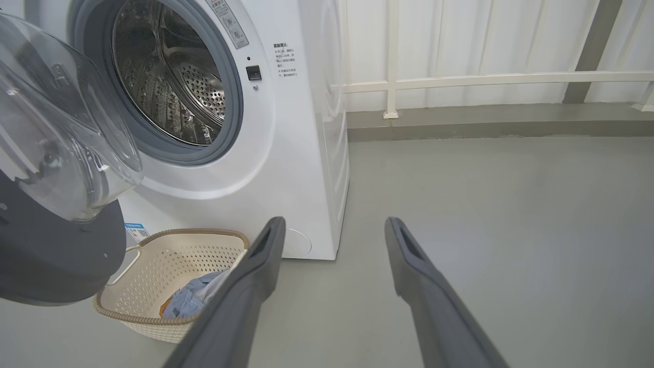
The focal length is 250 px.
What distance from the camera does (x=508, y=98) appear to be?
1.169 m

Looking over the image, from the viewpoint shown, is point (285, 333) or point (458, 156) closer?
point (285, 333)

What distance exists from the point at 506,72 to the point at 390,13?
557 millimetres

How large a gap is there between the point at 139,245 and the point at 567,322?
0.883 metres

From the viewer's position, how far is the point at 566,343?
0.408 metres

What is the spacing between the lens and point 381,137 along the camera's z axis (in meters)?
1.158

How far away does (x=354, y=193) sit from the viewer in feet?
2.844

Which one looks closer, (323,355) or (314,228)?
(323,355)

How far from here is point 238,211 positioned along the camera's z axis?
55.8cm

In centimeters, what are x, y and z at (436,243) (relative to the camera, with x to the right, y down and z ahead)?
(28.0, 15.3, 63.9)

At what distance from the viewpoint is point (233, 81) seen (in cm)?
41.2

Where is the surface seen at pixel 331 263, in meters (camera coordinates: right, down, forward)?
(0.014, 0.200, 0.624)

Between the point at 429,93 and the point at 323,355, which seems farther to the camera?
the point at 429,93

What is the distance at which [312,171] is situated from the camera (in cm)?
47.0

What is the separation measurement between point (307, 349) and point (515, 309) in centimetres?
40.5

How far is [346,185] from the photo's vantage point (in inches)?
32.94

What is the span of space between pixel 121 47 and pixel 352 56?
0.859 meters

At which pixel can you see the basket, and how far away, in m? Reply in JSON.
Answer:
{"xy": [153, 266], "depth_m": 0.591}
